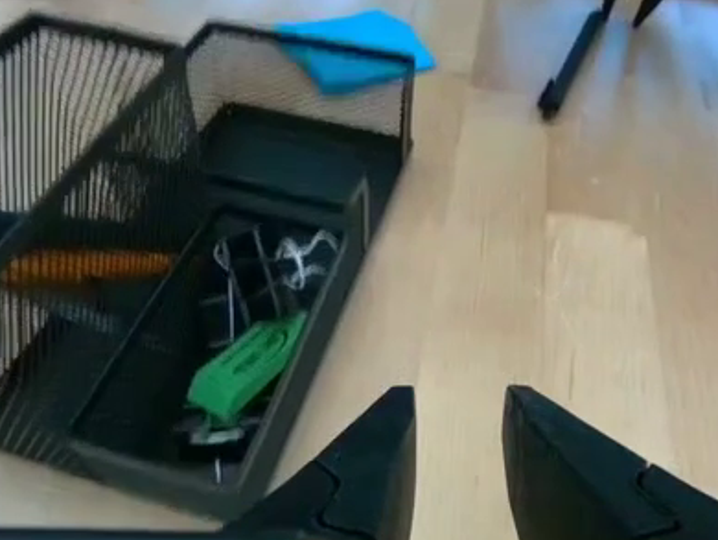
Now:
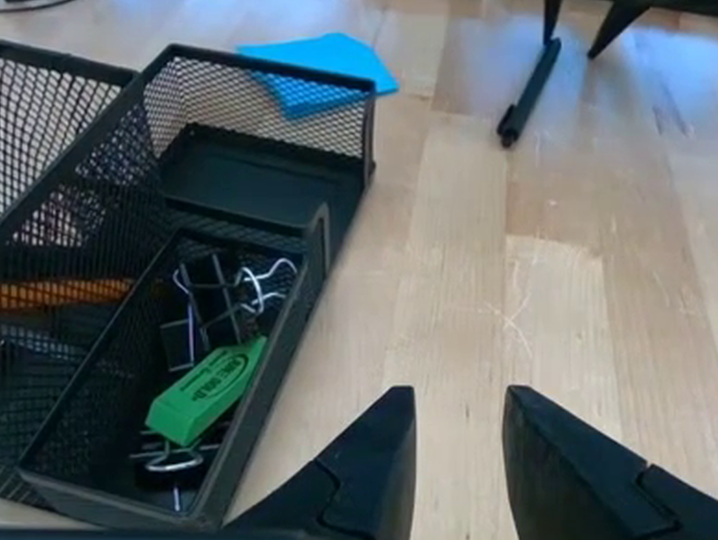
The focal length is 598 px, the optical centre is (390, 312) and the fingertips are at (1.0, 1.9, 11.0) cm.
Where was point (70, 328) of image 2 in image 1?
[115, 301]
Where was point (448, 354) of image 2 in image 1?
[488, 333]
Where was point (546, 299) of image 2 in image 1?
[588, 277]
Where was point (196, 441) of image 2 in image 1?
[237, 415]
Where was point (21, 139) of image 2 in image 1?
[65, 112]
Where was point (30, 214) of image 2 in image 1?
[75, 187]
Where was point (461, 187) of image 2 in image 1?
[500, 164]
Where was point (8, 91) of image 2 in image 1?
[53, 64]
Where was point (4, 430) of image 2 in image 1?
[53, 399]
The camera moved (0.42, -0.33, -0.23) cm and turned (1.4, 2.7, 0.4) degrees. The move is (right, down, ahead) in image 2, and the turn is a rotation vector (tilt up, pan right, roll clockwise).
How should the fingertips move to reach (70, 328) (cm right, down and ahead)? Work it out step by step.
Match in image 1: (115, 301)
Lens distortion: small
Corrected for the turn = (115, 301) rotated by (-1.4, -2.7, -0.4) degrees = (80, 318)
Shift in x = 80 − 70 = 10 px
Pixels from centre = 80 − 390 = -310 px
Depth = (focal length × move right − pixels from centre × move ahead) ÷ shift = (598 × 0.42 − (-310) × (-0.23)) ÷ 10 = (251.16 − 71.3) ÷ 10 = 179.86 ÷ 10 = 18.0 cm
Right of the camera = (x − centre x) × depth ÷ focal length = (70 − 390) × 18.0 ÷ 598 = -9.6 cm
Down from the camera = (y − centre y) × depth ÷ focal length = (328 − 312) × 18.0 ÷ 598 = 0.5 cm
From the fingertips = (right, down, depth) − fingertips = (-9.6, 0.5, 18.0) − (1.0, 1.9, 11.0) = (-10.6, -1.4, 7.0) cm
If I closed now, would that point be between the fingertips? no
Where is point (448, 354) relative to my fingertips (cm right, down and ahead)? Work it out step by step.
Match in image 1: (488, 333)
Lens distortion: small, but there's too little parallax to triangulate reliably
Depth ≈ 24.3 cm
Right of the camera = (x − centre x) × depth ÷ focal length = (448 − 390) × 24.3 ÷ 598 = 2.4 cm
Down from the camera = (y − centre y) × depth ÷ focal length = (354 − 312) × 24.3 ÷ 598 = 1.7 cm
From the fingertips = (right, down, depth) − fingertips = (2.4, 1.7, 24.3) − (1.0, 1.9, 11.0) = (1.4, -0.2, 13.3) cm
If I closed now, would that point be between the fingertips? no
